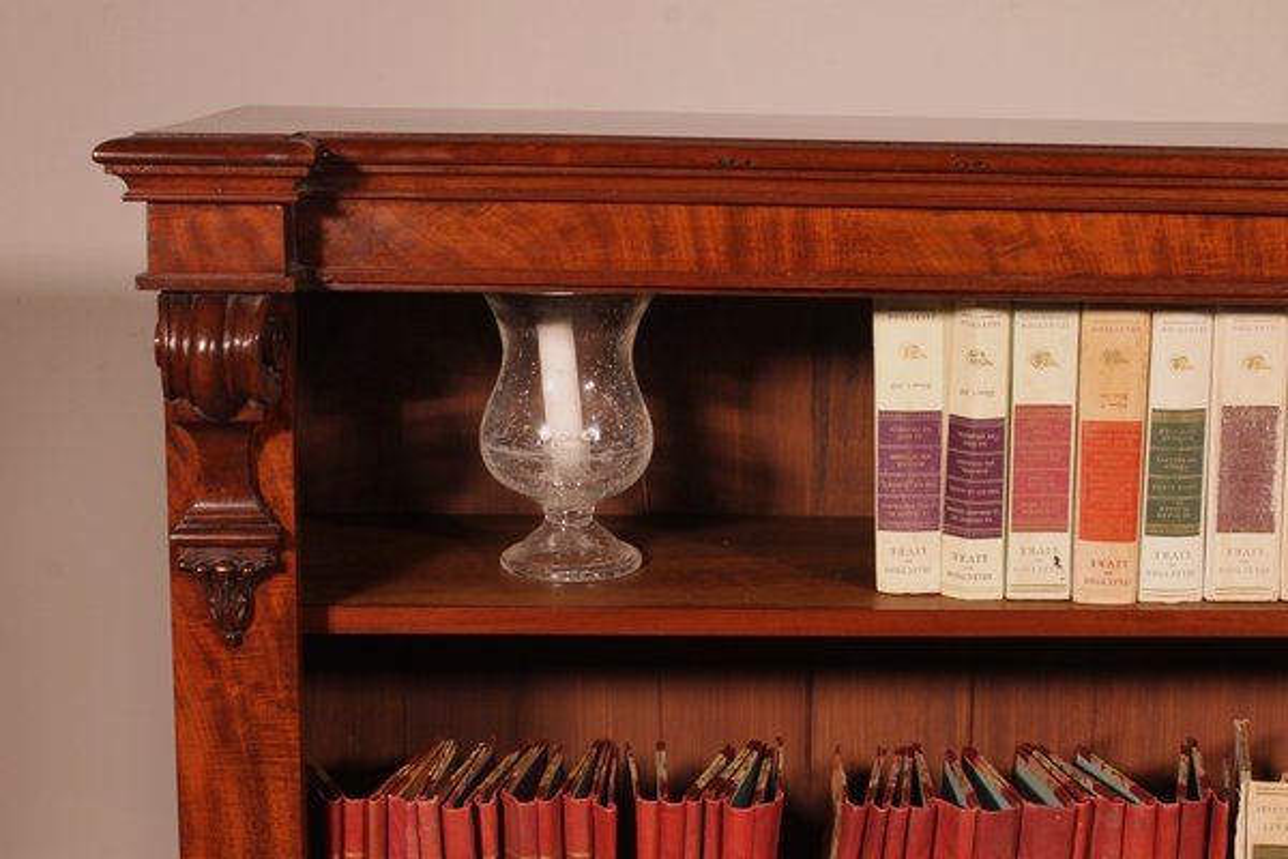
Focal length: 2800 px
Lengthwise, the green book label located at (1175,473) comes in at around 0.1 m.
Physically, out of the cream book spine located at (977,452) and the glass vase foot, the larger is the cream book spine.
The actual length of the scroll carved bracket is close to 0.3 m.
